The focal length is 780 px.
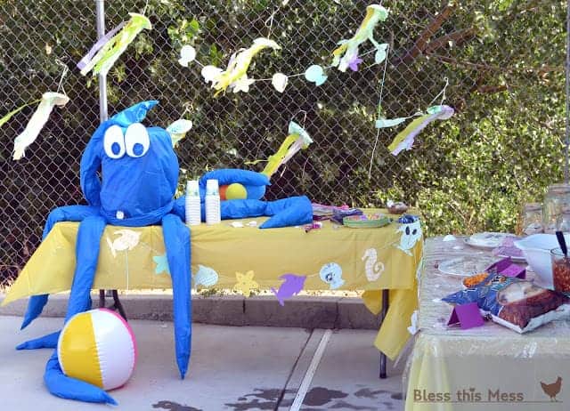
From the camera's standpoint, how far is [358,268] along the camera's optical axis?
3.73 meters

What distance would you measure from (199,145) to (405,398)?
369cm

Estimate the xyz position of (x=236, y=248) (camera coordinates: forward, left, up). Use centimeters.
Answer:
(378, 23, -21)

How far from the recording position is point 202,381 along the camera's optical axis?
391 cm

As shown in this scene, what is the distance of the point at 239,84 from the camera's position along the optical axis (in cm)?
434

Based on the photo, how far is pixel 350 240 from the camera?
147 inches

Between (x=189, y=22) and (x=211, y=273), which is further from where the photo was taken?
(x=189, y=22)

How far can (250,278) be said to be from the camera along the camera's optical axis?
3.78 meters

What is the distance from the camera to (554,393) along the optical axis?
5.98 ft

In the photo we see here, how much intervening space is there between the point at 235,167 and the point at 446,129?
1.47 m

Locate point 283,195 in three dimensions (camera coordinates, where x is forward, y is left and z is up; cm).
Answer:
(550, 1, 7)

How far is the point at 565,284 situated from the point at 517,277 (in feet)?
0.77

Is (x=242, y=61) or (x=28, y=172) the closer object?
(x=242, y=61)

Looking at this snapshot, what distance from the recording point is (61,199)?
5.68 metres

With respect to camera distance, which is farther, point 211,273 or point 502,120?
point 502,120

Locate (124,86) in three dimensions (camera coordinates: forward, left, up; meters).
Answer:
(5.44, 1.12, 0.83)

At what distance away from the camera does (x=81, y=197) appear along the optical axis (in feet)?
18.5

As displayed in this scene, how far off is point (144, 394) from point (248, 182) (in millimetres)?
1240

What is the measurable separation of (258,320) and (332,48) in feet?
6.13

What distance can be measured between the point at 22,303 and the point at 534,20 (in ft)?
12.3

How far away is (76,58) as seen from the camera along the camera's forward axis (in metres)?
5.40
